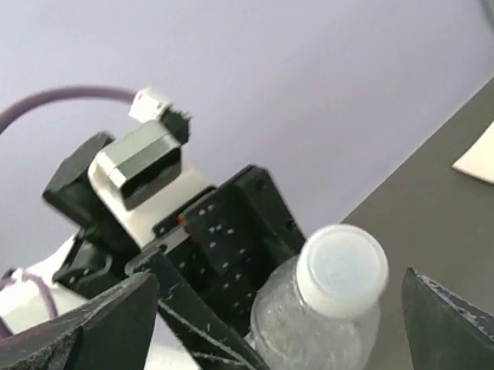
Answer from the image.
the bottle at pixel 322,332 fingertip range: 8.5 centimeters
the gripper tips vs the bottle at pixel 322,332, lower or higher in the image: higher
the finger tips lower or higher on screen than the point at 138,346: higher
